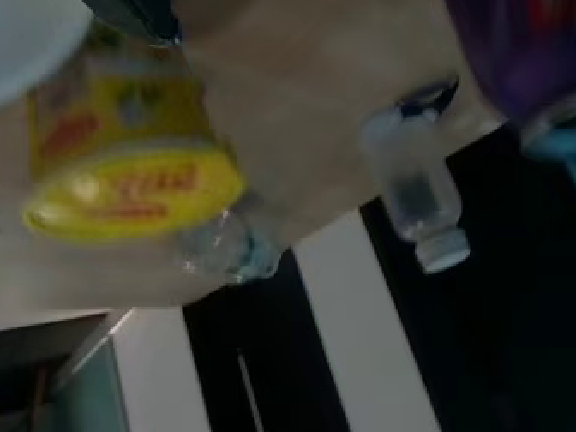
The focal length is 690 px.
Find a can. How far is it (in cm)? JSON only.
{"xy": [131, 162], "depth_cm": 26.4}
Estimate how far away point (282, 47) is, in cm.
42.9
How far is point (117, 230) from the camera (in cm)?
31.7
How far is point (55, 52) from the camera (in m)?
0.280
